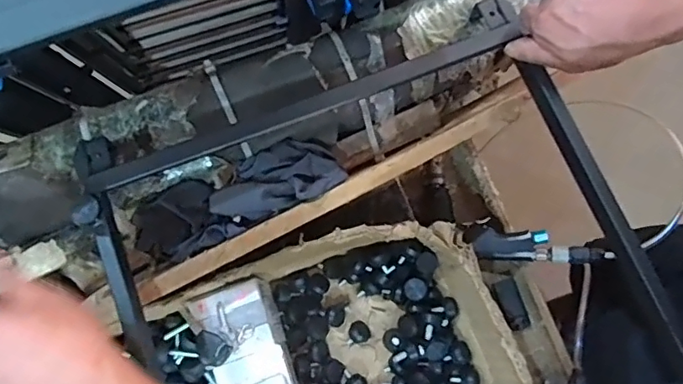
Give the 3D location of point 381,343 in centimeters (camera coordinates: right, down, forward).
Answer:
(5.2, 19.7, 69.5)

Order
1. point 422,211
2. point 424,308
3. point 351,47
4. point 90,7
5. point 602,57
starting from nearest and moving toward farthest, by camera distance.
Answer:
1. point 90,7
2. point 602,57
3. point 351,47
4. point 424,308
5. point 422,211

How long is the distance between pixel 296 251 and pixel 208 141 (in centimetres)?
15.5

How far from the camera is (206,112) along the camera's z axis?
57.7 centimetres

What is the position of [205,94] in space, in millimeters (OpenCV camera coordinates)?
(-148, -106, 581)

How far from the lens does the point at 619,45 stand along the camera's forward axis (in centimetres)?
46.3

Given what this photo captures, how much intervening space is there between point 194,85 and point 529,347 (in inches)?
22.43

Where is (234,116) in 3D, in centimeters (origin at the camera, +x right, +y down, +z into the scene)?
(-11.6, -8.1, 58.0)

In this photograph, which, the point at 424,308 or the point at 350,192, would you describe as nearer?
the point at 350,192

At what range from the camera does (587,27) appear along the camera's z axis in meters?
0.472

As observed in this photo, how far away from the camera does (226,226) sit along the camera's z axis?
564mm

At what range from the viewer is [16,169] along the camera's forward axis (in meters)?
0.554

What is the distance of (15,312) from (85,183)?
146mm

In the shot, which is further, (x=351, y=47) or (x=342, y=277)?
(x=342, y=277)

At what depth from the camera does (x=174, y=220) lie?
0.573m

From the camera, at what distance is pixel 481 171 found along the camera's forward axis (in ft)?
2.580

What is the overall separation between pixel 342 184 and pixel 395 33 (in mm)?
178

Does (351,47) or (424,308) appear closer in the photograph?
(351,47)

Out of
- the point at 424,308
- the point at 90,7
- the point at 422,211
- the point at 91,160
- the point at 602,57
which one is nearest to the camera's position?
the point at 90,7

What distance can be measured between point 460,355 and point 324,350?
17.2 centimetres

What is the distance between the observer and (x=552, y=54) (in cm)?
50.5

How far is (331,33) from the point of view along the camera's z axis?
60.7cm

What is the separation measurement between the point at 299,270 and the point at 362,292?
0.088 m
